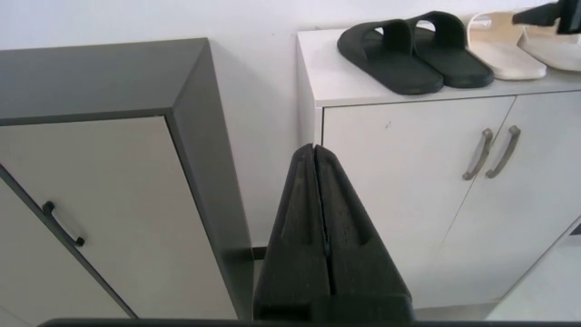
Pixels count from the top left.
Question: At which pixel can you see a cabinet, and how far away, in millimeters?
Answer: (x=409, y=182), 466 millimeters

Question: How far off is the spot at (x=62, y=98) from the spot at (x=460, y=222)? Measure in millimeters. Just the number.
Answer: 661

